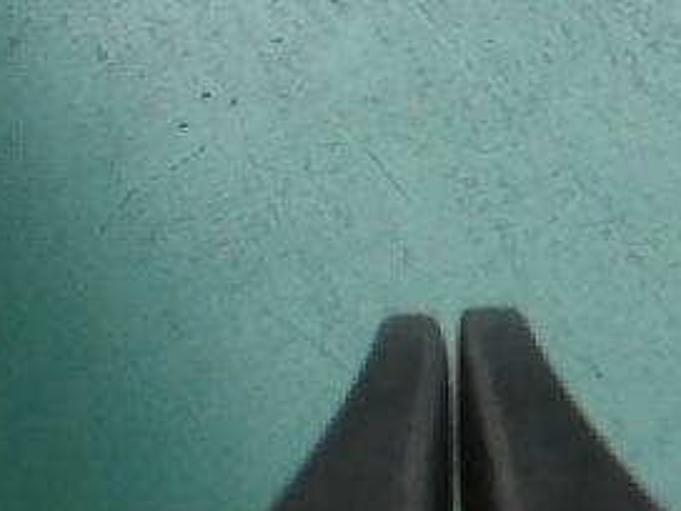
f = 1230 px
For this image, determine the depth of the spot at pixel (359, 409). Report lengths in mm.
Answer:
About 99 mm.
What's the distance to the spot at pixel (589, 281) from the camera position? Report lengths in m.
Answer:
About 0.314 m.
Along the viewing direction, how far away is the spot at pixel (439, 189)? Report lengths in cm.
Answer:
About 34.3 cm.
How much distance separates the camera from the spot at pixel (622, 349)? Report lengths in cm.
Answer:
About 30.1 cm.
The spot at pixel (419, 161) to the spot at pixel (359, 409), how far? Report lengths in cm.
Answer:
About 25.4 cm.
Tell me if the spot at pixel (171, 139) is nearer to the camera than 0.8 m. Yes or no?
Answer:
Yes.
